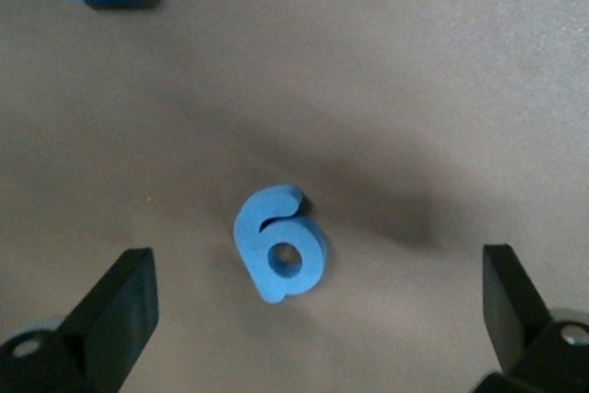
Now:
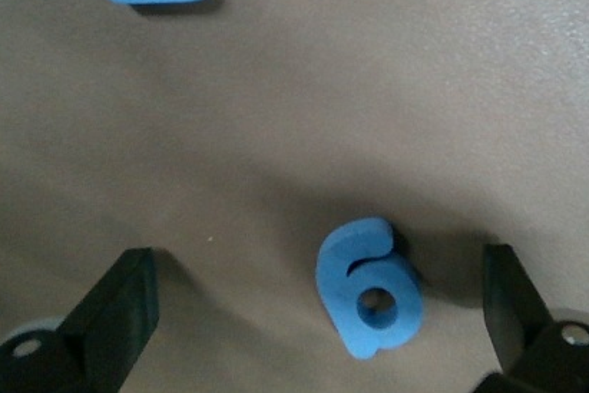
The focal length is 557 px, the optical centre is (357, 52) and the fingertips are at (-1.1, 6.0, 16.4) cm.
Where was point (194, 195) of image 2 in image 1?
[134, 161]
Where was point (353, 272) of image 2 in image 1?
[264, 229]
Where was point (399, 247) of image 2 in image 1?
[303, 209]
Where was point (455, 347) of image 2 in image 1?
[354, 295]
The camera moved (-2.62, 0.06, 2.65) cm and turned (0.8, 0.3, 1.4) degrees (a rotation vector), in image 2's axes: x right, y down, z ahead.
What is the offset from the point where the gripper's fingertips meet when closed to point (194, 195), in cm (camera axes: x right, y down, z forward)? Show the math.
Same point in image 1: (134, 161)
Lens distortion: small
Without the rotation = (134, 161) rotated by (-0.8, -0.3, -1.4) degrees = (133, 175)
Shift in x = 133 − 194 = -61 px
Pixels from centre = 133 − 357 = -224 px
Depth = (focal length × move right − pixels from centre × move ahead) ÷ shift = (557 × (-2.62) − (-224) × 2.65) ÷ (-61) = (-1459.34 − (-593.6)) ÷ (-61) = -865.74 ÷ (-61) = 14.2 cm
Right of the camera = (x − centre x) × depth ÷ focal length = (194 − 357) × 14.2 ÷ 557 = -4.2 cm
Down from the camera = (y − centre y) × depth ÷ focal length = (195 − 52) × 14.2 ÷ 557 = 3.6 cm
From the fingertips = (right, down, depth) − fingertips = (-4.2, 3.6, 14.2) − (-1.1, 6.0, 16.4) = (-3.1, -2.4, -2.2) cm
Is that point where the fingertips would close? no
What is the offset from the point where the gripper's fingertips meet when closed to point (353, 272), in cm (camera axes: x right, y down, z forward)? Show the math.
Same point in image 1: (264, 229)
Lens distortion: small
Without the rotation = (264, 229) rotated by (-0.8, -0.3, -1.4) degrees = (265, 240)
Shift in x = 265 − 353 = -88 px
Pixels from centre = 265 − 357 = -92 px
Depth = (focal length × move right − pixels from centre × move ahead) ÷ shift = (557 × (-2.62) − (-92) × 2.65) ÷ (-88) = (-1459.34 − (-243.8)) ÷ (-88) = -1215.54 ÷ (-88) = 13.8 cm
Right of the camera = (x − centre x) × depth ÷ focal length = (353 − 357) × 13.8 ÷ 557 = -0.1 cm
Down from the camera = (y − centre y) × depth ÷ focal length = (272 − 52) × 13.8 ÷ 557 = 5.5 cm
From the fingertips = (right, down, depth) − fingertips = (-0.1, 5.5, 13.8) − (-1.1, 6.0, 16.4) = (1.0, -0.5, -2.6) cm
Is that point where the fingertips would close? yes
